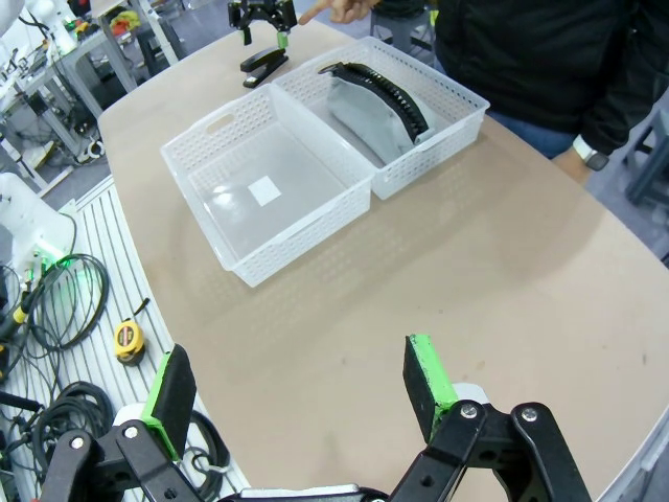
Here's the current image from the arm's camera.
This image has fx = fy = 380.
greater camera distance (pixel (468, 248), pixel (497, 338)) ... pixel (468, 248)
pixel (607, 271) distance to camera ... 37.8 cm
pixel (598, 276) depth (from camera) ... 38.2 cm
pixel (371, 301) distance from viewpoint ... 49.0 cm
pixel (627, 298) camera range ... 35.7 cm
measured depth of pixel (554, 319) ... 38.4 cm
